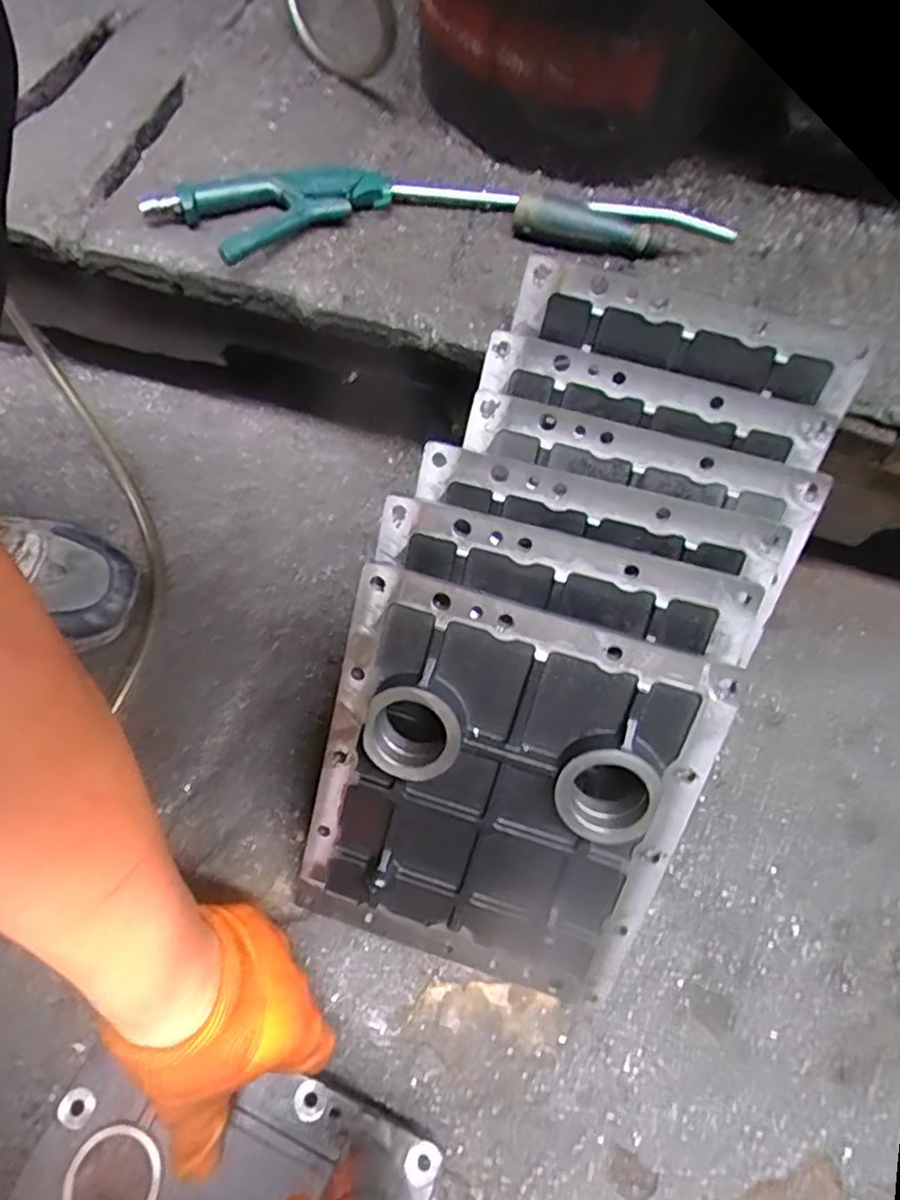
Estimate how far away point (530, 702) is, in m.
0.382
